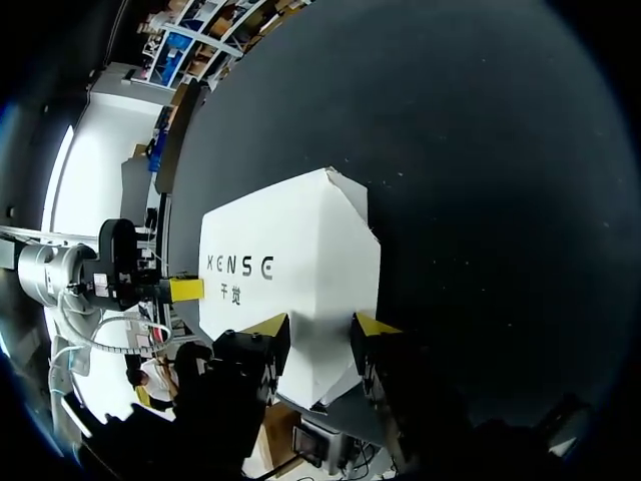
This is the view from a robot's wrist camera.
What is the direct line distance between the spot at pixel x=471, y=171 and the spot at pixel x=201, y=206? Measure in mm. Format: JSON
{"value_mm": 401}
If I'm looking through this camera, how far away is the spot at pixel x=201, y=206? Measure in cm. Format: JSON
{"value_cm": 34.6}
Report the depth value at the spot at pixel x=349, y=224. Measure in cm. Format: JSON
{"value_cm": 11.2}
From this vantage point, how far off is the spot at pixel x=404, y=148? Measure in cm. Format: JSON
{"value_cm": 12.1}
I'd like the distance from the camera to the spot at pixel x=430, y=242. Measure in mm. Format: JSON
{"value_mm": 108}
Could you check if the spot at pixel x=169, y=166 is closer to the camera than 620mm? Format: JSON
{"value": false}
